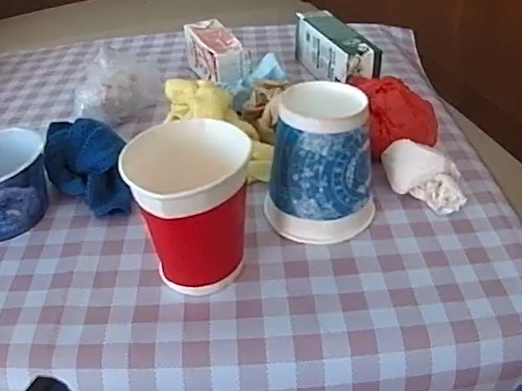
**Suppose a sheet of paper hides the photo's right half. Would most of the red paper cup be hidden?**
no

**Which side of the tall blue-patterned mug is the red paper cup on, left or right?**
left

